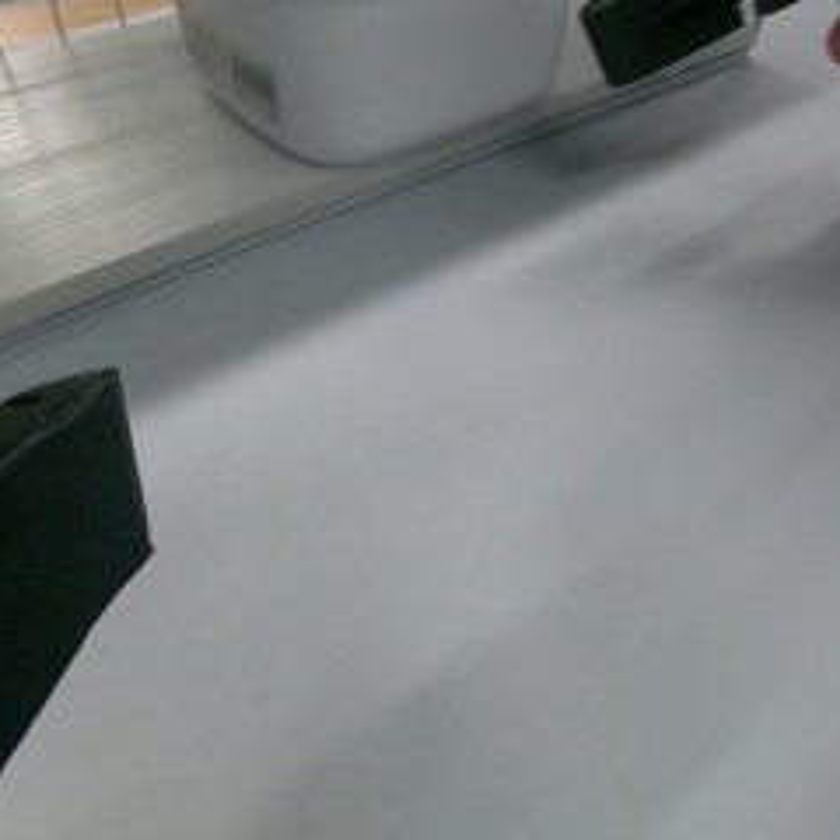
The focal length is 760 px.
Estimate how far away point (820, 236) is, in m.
0.264
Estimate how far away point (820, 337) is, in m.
0.228
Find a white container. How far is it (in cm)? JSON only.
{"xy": [355, 78], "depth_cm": 23.6}
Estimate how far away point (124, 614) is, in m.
0.160
